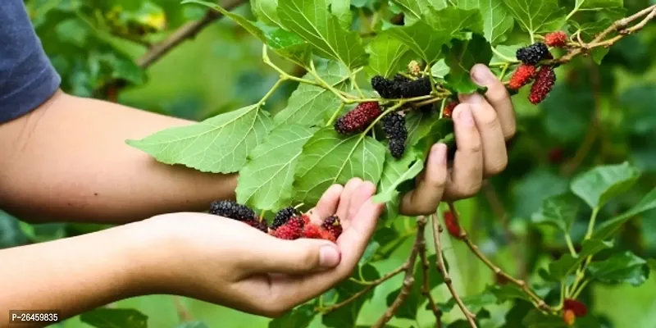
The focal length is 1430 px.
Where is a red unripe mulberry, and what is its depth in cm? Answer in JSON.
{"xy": [357, 118], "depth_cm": 84.8}
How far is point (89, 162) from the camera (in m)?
0.987
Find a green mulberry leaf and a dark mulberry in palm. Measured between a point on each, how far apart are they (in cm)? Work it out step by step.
Green mulberry leaf: at (210, 141), depth ≈ 89.6 cm
Dark mulberry in palm: at (232, 210), depth ≈ 84.1 cm
Difference across the image ≈ 4.5 cm
Depth difference = 89.6 - 84.1 = 5.5 cm
Straight-line distance = √(difference across the image² + depth difference²) = √(4.5² + 5.5²) = 7.1 cm
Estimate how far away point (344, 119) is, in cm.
85.1
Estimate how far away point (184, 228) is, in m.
0.818
